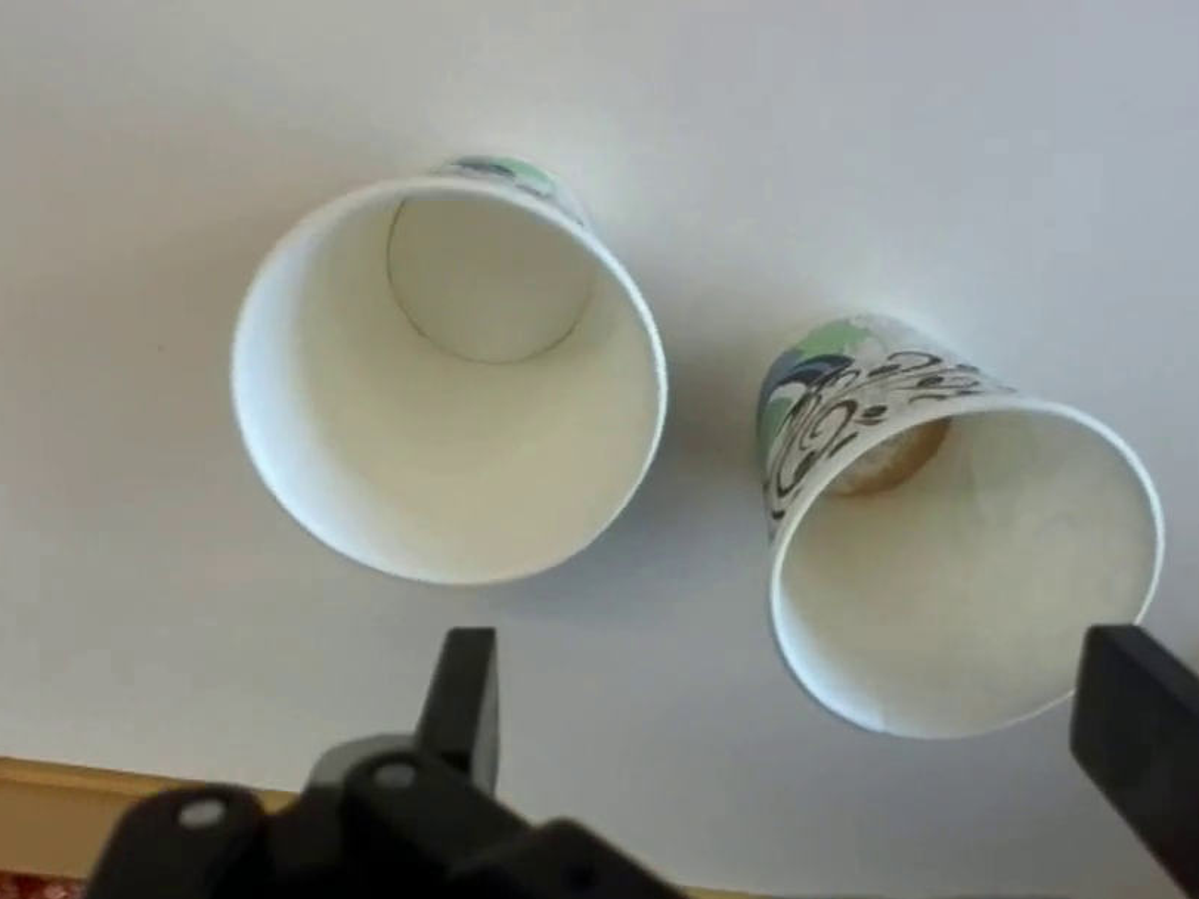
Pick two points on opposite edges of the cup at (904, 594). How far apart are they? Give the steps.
Real size ≈ 8.4 cm
Endpoints: (844, 717), (1008, 386)
Size in pixels = sqrt((1008 - 844)^2 + (717 - 386)^2) = 369 px
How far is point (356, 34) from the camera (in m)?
0.291
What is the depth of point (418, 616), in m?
0.380
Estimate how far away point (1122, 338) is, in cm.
33.4
